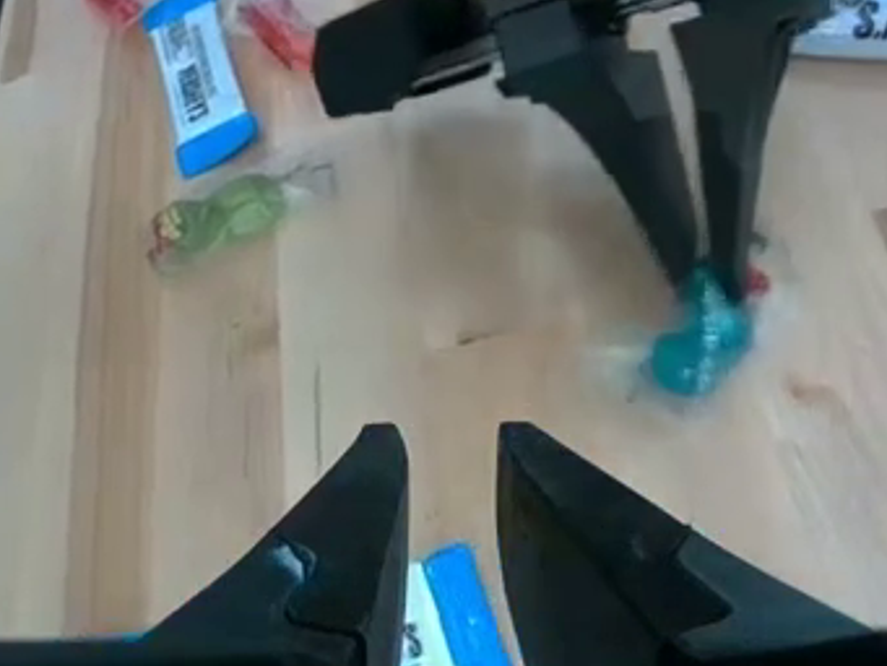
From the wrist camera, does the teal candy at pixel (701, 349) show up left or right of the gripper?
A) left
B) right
B
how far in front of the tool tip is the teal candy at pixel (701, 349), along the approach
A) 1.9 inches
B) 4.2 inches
B
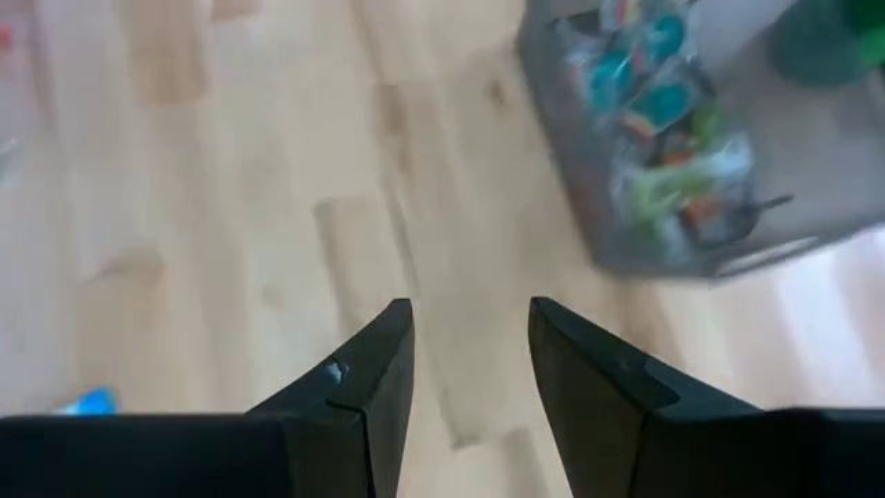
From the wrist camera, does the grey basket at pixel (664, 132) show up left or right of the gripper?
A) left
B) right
B
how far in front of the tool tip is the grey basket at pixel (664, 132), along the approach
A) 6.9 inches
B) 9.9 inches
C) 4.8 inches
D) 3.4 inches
A
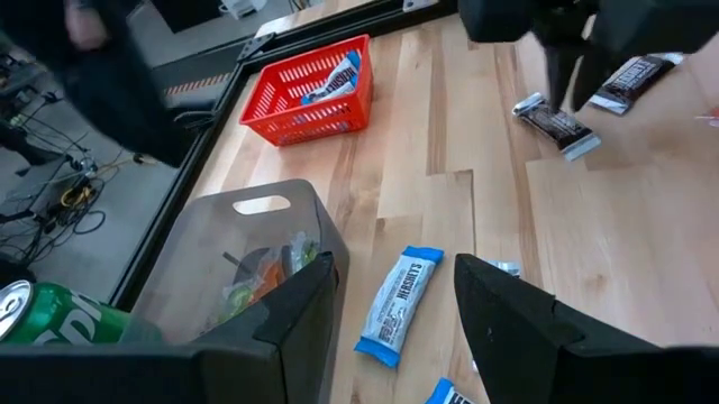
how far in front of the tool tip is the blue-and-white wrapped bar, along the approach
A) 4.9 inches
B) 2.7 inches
A
